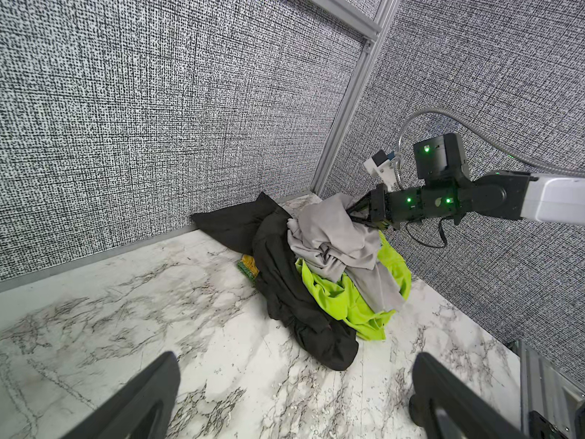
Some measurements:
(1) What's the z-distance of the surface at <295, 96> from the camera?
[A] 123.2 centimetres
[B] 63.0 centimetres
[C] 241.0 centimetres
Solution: [B] 63.0 centimetres
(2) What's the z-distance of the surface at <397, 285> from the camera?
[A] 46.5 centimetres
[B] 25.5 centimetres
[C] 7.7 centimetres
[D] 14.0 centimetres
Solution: [A] 46.5 centimetres
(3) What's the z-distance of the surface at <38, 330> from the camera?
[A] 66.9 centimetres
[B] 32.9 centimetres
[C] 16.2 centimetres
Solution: [B] 32.9 centimetres
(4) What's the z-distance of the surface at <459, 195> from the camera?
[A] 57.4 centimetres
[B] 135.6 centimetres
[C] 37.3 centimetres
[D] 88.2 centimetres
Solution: [C] 37.3 centimetres
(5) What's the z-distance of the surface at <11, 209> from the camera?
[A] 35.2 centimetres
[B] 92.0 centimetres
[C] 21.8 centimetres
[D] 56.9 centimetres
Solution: [A] 35.2 centimetres
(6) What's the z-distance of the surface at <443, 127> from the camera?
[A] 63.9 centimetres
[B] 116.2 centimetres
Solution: [A] 63.9 centimetres
